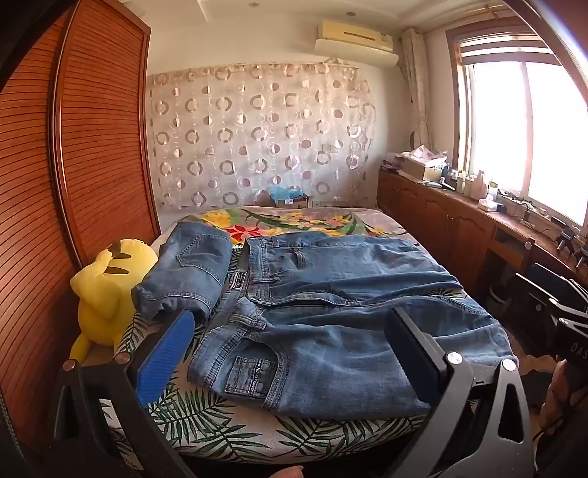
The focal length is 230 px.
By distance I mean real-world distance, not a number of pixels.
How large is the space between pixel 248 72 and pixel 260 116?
457 millimetres

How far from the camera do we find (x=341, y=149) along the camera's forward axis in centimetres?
199.6

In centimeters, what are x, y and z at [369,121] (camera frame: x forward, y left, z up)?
(189.3, -78.8, 123.8)

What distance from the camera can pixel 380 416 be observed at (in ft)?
0.626

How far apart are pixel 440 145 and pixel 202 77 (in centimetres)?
225.8

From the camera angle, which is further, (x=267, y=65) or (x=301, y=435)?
(x=267, y=65)

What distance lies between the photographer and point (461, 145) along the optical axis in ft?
4.496

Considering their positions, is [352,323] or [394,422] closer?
[394,422]

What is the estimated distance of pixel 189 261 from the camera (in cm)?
39.6

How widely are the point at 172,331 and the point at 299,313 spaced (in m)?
0.275

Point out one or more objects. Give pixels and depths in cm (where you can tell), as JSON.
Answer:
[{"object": "wooden cabinet", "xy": [459, 217], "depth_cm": 121.8}, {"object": "yellow plush toy", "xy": [107, 290], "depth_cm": 44.1}, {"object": "floral bedspread", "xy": [294, 220], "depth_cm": 140.9}, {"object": "wooden slatted wardrobe", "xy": [92, 146]}]

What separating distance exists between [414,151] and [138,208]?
2162mm

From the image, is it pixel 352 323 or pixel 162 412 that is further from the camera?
pixel 352 323

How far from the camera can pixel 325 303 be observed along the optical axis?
1.180ft

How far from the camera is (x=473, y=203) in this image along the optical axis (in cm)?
116.3

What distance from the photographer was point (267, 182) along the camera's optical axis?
2086 mm

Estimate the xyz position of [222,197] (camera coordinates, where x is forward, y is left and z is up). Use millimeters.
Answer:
(2076, 637, 476)

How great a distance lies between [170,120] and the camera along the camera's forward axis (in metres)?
1.657
